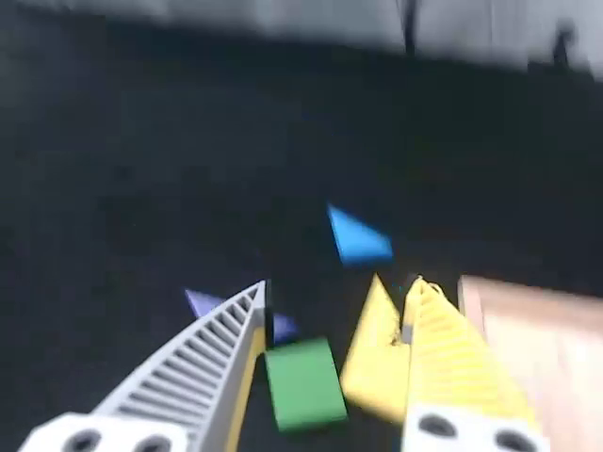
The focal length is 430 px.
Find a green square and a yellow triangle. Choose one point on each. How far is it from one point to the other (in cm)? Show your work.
Green square: pixel (303, 384), depth: about 22.5 cm
Yellow triangle: pixel (377, 349), depth: about 24.7 cm
Gap in the image plane: about 4.4 cm
Depth gap = 24.7 - 22.5 = 2.2 cm
Total distance = sqrt(gap in the image plane^2 + depth gap^2) = sqrt(4.4^2 + 2.2^2) = 4.9 cm
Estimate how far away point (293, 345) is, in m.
0.250
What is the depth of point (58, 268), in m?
0.280
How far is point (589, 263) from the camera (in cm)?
29.5
